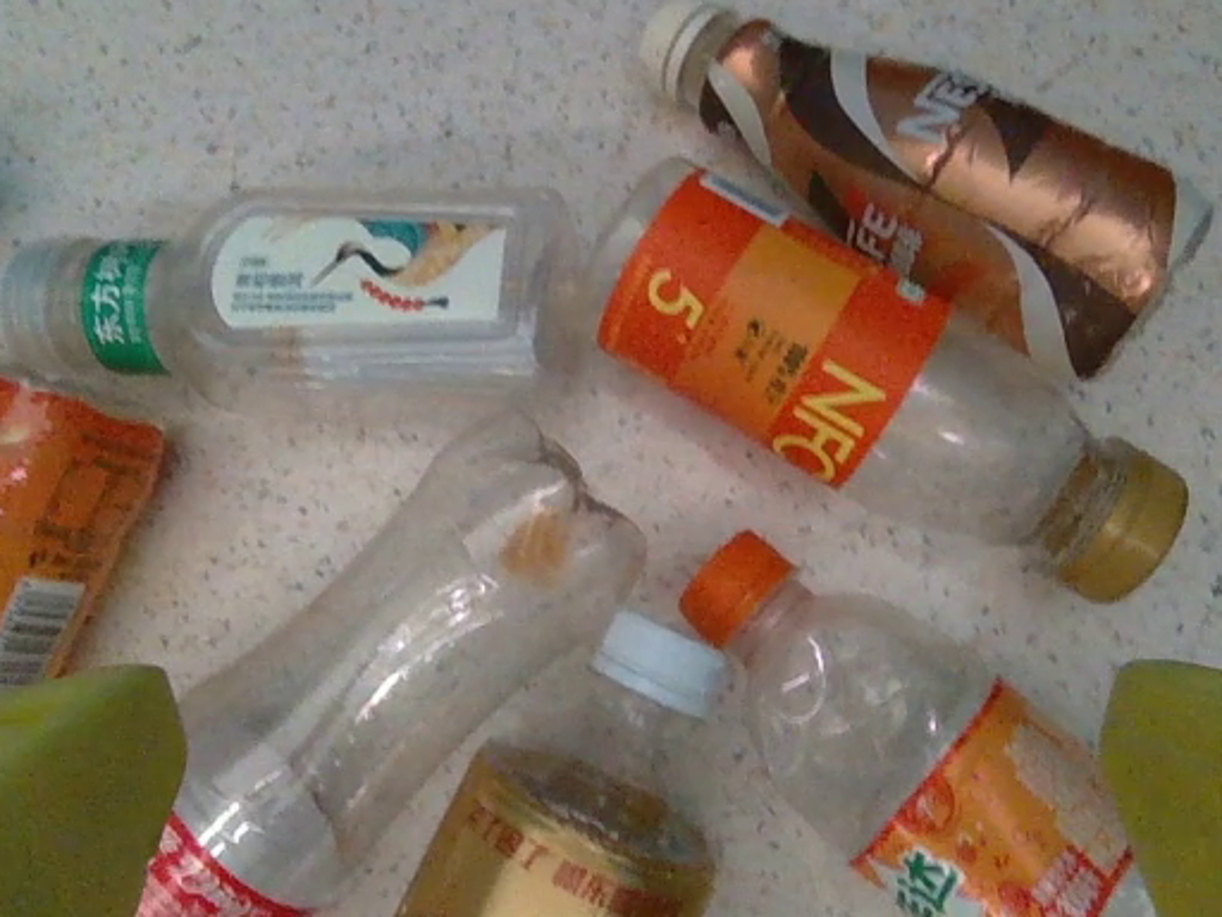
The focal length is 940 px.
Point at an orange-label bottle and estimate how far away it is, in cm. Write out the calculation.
Pixel: (772, 323)
Opposite edges: (637, 244), (902, 403)
Size in the image = √((902 − 637)² + (403 − 244)²) = 309 px
Actual size ≈ 7.5 cm
Depth = focal length × actual size / size in the image = 940 × 7.5 / 309 = 22.8 cm
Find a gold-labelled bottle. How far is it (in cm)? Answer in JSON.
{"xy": [1053, 232], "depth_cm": 22.7}
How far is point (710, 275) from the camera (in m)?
0.231
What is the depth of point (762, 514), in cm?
27.4
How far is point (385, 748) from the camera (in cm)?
22.3
